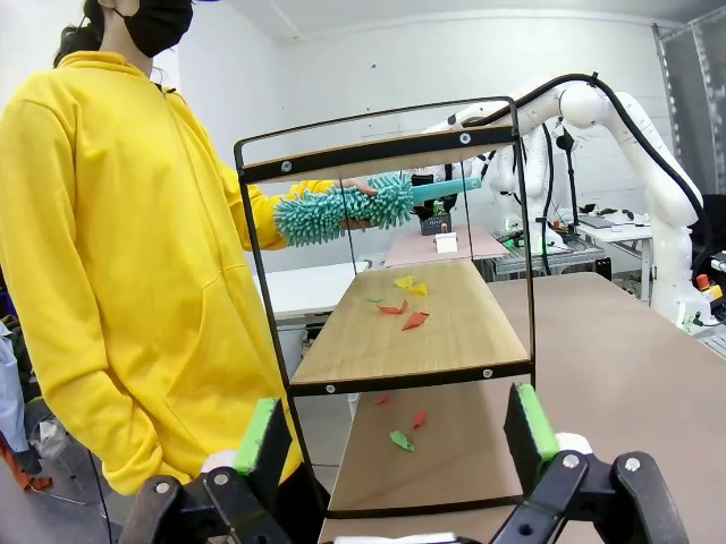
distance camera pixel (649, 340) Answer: 1.9 feet
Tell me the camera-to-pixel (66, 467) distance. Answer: 5.5 feet
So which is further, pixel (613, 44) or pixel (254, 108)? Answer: pixel (613, 44)
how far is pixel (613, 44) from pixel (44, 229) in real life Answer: 15.2 feet
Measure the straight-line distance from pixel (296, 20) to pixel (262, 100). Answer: 2.9 feet
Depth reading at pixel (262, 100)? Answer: 9.5 feet
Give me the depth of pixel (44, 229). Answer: 1.0 feet
